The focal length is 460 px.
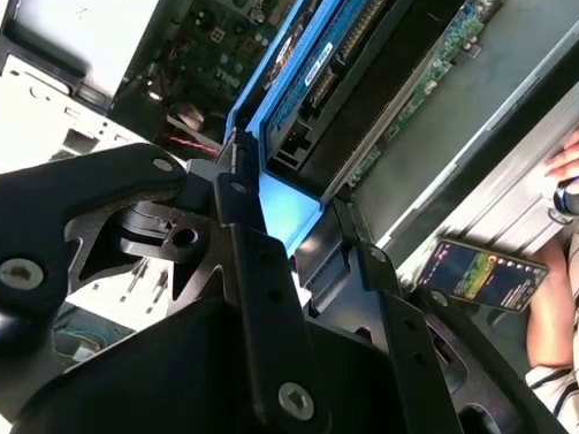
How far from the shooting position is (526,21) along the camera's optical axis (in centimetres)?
38.4

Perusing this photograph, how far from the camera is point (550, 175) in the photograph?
52.7 centimetres

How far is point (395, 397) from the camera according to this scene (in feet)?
0.259

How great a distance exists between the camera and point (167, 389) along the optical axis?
64 mm

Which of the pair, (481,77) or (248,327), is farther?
(481,77)

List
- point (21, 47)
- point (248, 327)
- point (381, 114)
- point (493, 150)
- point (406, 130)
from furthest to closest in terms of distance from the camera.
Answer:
point (406, 130)
point (493, 150)
point (21, 47)
point (381, 114)
point (248, 327)

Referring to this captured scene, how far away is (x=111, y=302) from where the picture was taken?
612mm

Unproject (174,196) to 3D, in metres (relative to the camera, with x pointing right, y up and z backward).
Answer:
(-0.027, 0.005, -0.107)

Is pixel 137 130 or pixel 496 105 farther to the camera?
pixel 496 105

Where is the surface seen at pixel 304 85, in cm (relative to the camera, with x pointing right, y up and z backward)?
(0.5, 4.2, -14.6)

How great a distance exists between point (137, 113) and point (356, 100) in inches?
9.77

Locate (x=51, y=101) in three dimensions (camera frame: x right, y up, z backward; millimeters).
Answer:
(-162, 79, -298)

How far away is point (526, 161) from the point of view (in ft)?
1.746

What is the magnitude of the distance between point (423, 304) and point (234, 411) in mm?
71

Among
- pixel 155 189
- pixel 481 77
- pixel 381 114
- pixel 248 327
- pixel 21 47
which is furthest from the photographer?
pixel 481 77

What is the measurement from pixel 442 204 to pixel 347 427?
0.992 feet

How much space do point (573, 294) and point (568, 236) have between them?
0.091 meters

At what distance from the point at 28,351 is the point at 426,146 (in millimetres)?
400

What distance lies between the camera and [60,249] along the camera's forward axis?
2.79 inches

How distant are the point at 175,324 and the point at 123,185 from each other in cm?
3.3

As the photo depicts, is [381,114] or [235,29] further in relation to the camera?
[235,29]

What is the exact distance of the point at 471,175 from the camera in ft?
1.121

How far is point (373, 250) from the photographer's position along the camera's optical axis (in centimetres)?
13.1
